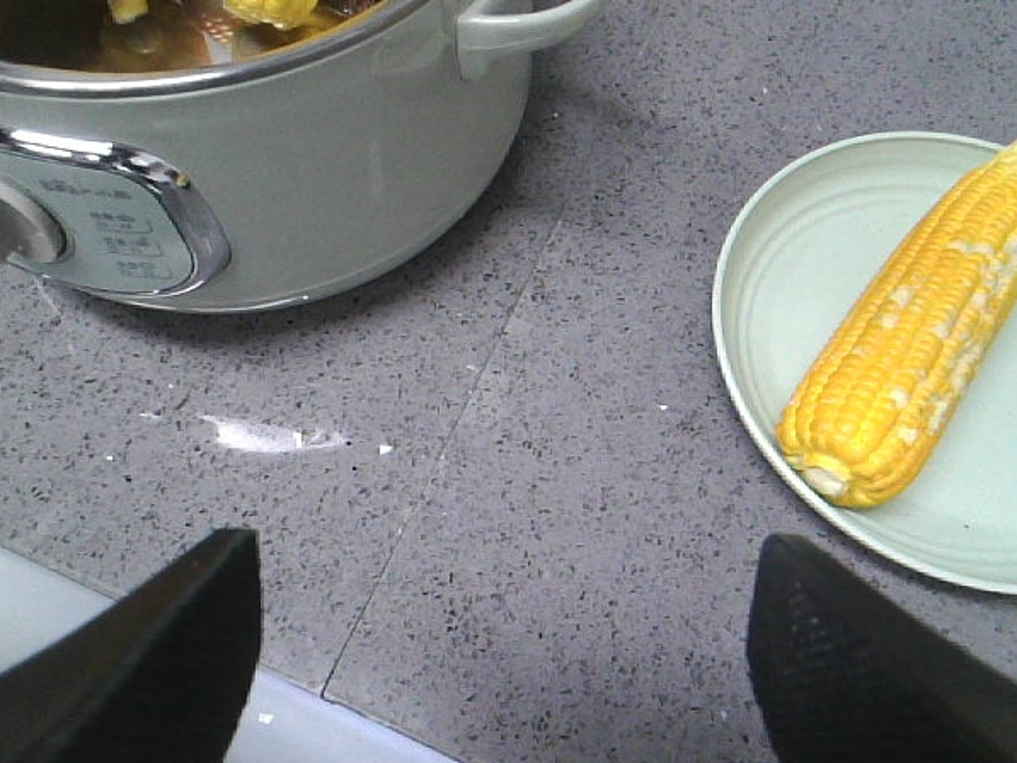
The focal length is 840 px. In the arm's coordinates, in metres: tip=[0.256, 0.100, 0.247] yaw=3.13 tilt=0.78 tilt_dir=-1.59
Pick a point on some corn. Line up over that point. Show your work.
Corn: at (867, 413)
Going straight down, the gripper lands at: (503, 685)
Error right in the picture ≈ 0.119 m
Error up in the picture ≈ 0.084 m
Picture right, in the arm's axes = (cos(yaw), sin(yaw)) = (cos(3.13), sin(3.13)) = (-1.000, 0.012)
Picture up, in the arm's axes = (-sin(yaw), cos(yaw)) = (-0.012, -1.000)
Move = error right * picture right + error up * picture up = 0.119 * (-1.000, 0.012) + 0.084 * (-0.012, -1.000) = (-0.120, -0.083) m
Target = tip + move = (0.256, 0.100) + (-0.120, -0.083) = (0.136, 0.017) m
Length of the move = sqrt((-0.120)^2 + (-0.083)^2) = 0.146 m
Lined up before moving (within 0.02 m)? 0.146 >= 0.02, so no
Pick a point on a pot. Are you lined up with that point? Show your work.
Pot: at (273, 179)
Going straight down, the gripper lands at: (503, 685)
Error right in the picture ≈ -0.076 m
Error up in the picture ≈ 0.140 m
Picture right, in the arm's axes = (cos(yaw), sin(yaw)) = (cos(3.13), sin(3.13)) = (-1.000, 0.012)
Picture up, in the arm's axes = (-sin(yaw), cos(yaw)) = (-0.012, -1.000)
Move = error right * picture right + error up * picture up = -0.076 * (-1.000, 0.012) + 0.140 * (-0.012, -1.000) = (0.074, -0.141) m
Target = tip + move = (0.256, 0.100) + (0.074, -0.141) = (0.330, -0.041) m
Length of the move = sqrt(0.074^2 + (-0.141)^2) = 0.159 m
Lined up (within 0.02 m)? 0.159 >= 0.02, so no
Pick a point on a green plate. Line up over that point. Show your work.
Green plate: at (975, 523)
Going straight down, the gripper lands at: (503, 685)
Error right in the picture ≈ 0.170 m
Error up in the picture ≈ 0.058 m
Picture right, in the arm's axes = (cos(yaw), sin(yaw)) = (cos(3.13), sin(3.13)) = (-1.000, 0.012)
Picture up, in the arm's axes = (-sin(yaw), cos(yaw)) = (-0.012, -1.000)
Move = error right * picture right + error up * picture up = 0.170 * (-1.000, 0.012) + 0.058 * (-0.012, -1.000) = (-0.171, -0.056) m
Target = tip + move = (0.256, 0.100) + (-0.171, -0.056) = (0.085, 0.044) m
Length of the move = sqrt((-0.171)^2 + (-0.056)^2) = 0.180 m
Lined up before moving (within 0.02 m)? 0.180 >= 0.02, so no
